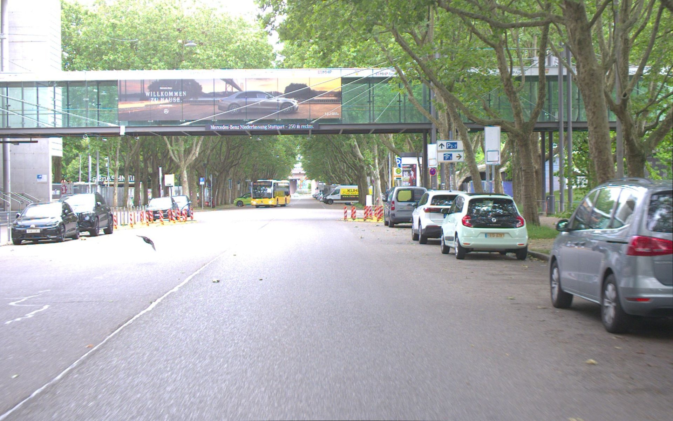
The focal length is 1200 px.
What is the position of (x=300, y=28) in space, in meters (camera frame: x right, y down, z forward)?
(-1.16, -5.96, 40.54)

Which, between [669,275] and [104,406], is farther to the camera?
[669,275]

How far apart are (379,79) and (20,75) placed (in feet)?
65.1

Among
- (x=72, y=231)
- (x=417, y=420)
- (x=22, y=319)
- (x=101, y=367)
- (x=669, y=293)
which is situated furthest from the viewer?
(x=72, y=231)

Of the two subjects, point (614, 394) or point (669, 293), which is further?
point (669, 293)

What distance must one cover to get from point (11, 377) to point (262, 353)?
2391 millimetres

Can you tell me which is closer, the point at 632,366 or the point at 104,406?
the point at 104,406

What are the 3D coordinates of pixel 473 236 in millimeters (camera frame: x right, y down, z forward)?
(3209, 696, 27609)

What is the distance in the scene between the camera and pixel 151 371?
33.5 ft

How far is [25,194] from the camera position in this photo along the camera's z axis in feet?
240

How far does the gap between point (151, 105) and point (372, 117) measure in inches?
467

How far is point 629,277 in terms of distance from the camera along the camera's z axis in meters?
12.9

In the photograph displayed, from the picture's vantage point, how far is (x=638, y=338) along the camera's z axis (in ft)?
42.8

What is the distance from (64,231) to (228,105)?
2367 cm

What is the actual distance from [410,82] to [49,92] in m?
19.7

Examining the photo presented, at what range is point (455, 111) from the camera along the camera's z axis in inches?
1910

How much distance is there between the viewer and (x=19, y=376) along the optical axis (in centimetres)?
1009

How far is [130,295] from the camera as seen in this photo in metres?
17.6

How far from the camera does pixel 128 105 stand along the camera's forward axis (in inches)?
2529

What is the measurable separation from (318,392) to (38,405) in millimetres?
2085

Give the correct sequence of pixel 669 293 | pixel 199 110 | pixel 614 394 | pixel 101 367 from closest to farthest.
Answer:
pixel 614 394, pixel 101 367, pixel 669 293, pixel 199 110

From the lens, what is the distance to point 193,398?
8.86m

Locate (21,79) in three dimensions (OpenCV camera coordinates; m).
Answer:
(-16.75, -6.74, 64.30)
